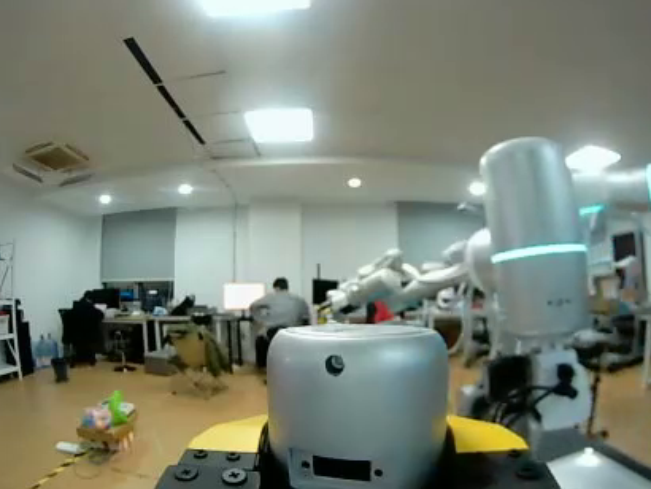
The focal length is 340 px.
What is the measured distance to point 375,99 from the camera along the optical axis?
2641mm

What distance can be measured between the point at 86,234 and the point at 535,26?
6301mm

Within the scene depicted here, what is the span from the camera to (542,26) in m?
1.421

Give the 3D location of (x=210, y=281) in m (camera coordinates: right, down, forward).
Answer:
(-1.679, 0.512, 4.678)

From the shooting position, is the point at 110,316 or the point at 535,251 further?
the point at 110,316

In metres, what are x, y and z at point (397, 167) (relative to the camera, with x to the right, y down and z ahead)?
(0.858, -0.946, 3.954)

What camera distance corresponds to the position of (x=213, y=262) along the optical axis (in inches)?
185.92

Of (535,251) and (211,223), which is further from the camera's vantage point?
(211,223)

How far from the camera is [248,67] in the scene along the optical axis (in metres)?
2.166

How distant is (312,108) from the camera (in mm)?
2819

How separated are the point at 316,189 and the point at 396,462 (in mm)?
4737

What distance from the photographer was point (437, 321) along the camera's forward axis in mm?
4359

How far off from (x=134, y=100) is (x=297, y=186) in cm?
260.9

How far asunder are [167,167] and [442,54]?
10.675 ft

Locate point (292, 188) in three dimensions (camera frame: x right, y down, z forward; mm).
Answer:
(-457, -783, 4624)

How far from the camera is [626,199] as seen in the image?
0.475m

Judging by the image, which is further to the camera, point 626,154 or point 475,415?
point 626,154

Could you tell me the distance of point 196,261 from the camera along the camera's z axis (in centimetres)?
472.4

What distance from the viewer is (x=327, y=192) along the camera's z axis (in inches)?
189.50

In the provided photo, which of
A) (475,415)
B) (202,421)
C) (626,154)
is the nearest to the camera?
(475,415)

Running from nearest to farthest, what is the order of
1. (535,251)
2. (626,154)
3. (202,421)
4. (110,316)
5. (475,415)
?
(535,251) < (475,415) < (202,421) < (626,154) < (110,316)

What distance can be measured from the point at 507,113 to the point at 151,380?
4.860 m

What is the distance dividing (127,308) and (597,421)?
6.041 meters
